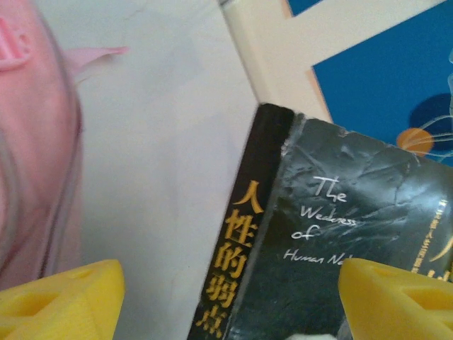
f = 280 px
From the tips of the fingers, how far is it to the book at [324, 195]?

roughly 0.043 metres

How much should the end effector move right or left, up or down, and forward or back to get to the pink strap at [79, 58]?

You'd move 0.147 metres to the left, 0.048 metres up and 0.217 metres forward.

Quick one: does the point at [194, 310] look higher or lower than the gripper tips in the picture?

The point at [194, 310] is lower in the picture.

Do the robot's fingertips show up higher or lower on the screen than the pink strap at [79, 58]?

In the image, the robot's fingertips appear lower than the pink strap at [79, 58].

